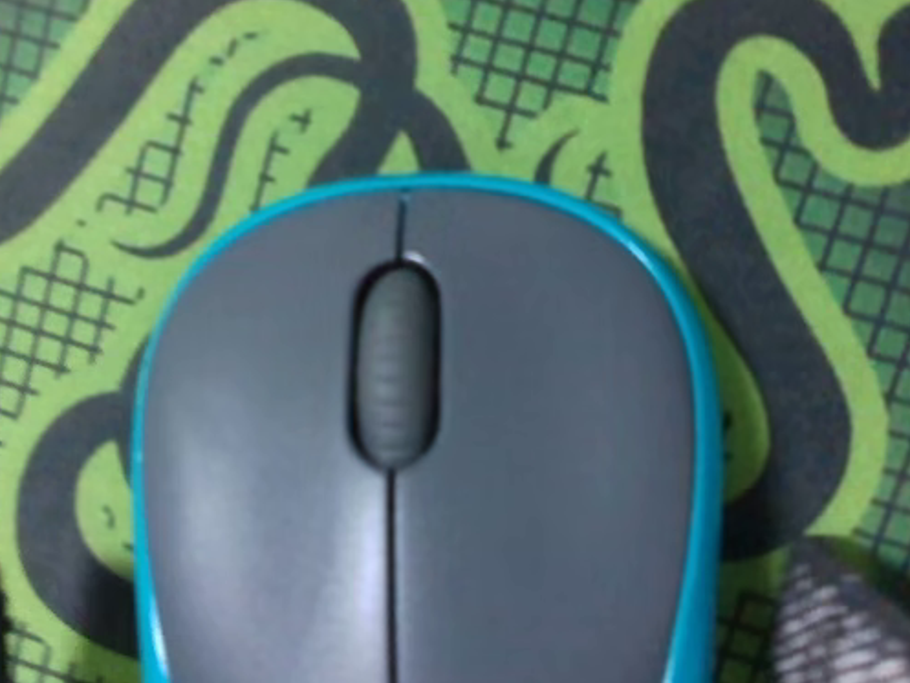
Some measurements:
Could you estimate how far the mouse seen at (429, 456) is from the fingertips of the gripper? approximately 3 centimetres
